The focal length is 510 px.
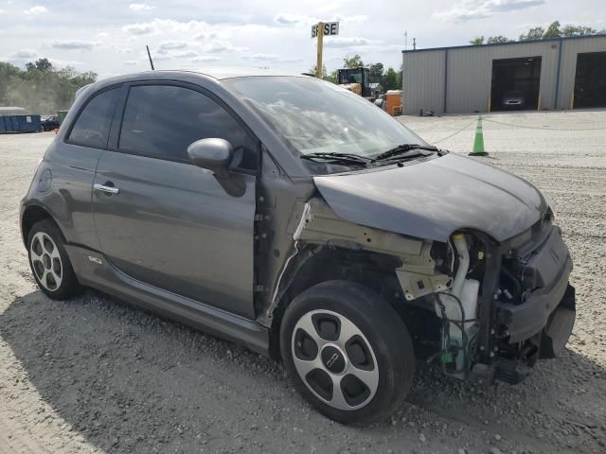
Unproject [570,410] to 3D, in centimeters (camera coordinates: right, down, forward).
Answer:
(143, 98, 270)

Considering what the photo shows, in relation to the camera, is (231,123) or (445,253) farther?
(231,123)

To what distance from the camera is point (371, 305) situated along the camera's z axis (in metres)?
2.41

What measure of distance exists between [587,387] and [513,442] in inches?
29.4

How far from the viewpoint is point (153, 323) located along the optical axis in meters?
3.85

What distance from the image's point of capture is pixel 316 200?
254cm

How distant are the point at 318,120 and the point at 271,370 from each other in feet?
5.21

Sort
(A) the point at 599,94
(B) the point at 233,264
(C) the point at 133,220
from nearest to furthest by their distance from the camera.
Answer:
(B) the point at 233,264 < (C) the point at 133,220 < (A) the point at 599,94

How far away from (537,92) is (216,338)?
36.6 metres

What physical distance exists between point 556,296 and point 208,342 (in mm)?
2217

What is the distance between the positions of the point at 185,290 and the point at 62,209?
1.41m

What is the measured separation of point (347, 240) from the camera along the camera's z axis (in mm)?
2455

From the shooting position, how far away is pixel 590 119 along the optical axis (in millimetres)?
22484

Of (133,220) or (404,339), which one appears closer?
(404,339)

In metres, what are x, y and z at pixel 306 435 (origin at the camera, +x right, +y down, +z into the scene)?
(0.02, 1.06, 2.58)

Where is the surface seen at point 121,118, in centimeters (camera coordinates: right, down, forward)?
(-128, -77, 358)

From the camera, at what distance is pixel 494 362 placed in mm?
2422

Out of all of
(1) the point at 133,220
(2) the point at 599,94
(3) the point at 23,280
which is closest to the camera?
(1) the point at 133,220

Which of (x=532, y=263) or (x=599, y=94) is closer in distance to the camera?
(x=532, y=263)

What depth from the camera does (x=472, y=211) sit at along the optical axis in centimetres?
242

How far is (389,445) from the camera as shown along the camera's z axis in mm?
2492

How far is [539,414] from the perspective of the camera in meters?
2.69

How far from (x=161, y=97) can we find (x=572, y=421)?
3063 mm
